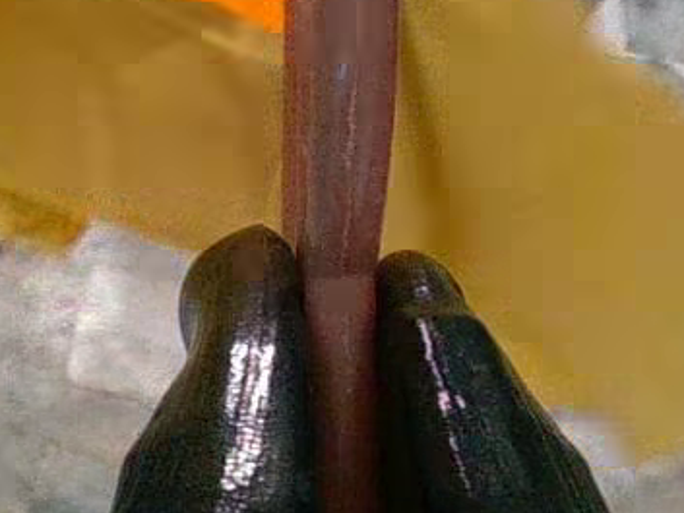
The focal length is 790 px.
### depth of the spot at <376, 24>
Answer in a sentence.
Measured from the camera, the spot at <376, 24> is 9.5 cm away.

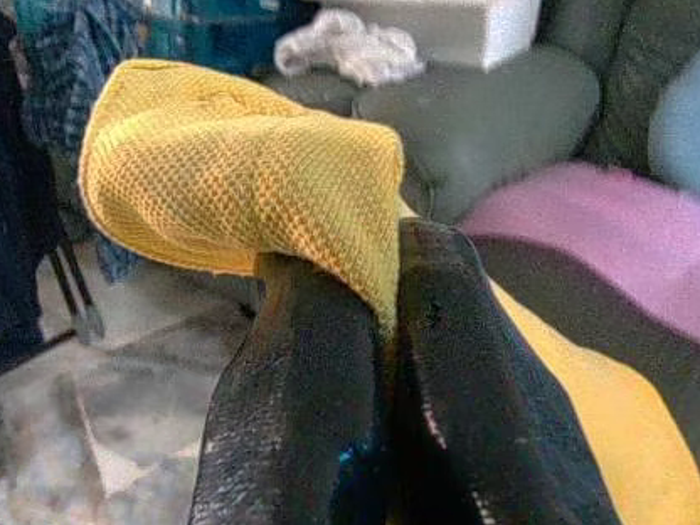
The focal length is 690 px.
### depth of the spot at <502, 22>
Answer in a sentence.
Measured from the camera, the spot at <502, 22> is 107.6 cm away.

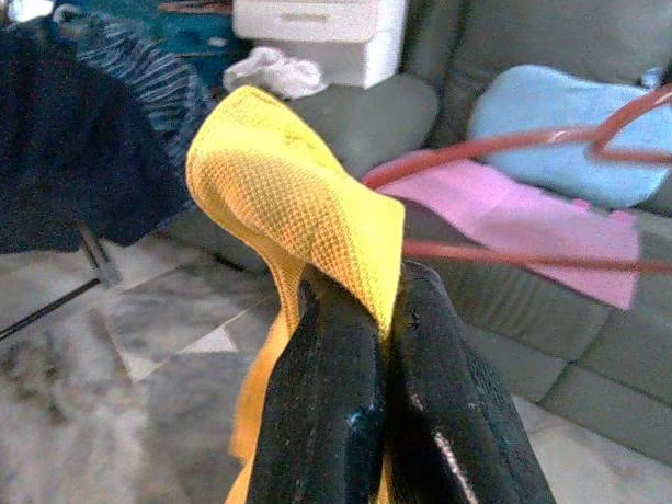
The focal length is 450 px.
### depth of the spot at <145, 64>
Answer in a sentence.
Measured from the camera, the spot at <145, 64> is 74.4 cm away.

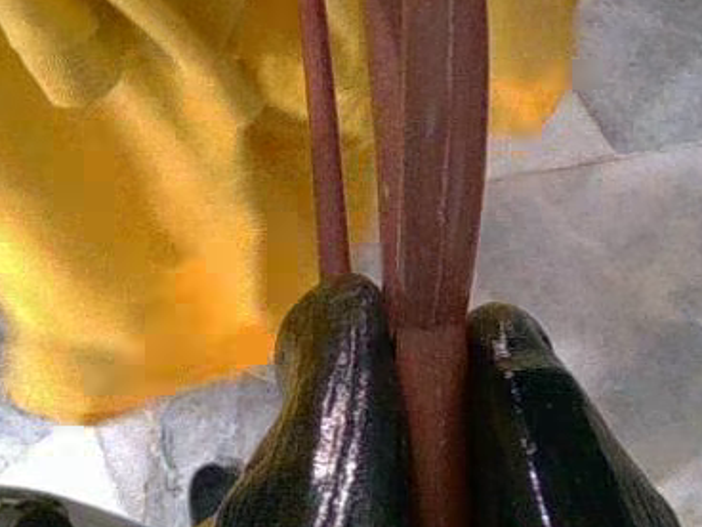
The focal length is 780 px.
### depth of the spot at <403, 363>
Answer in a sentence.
Measured from the camera, the spot at <403, 363> is 7.8 cm away.

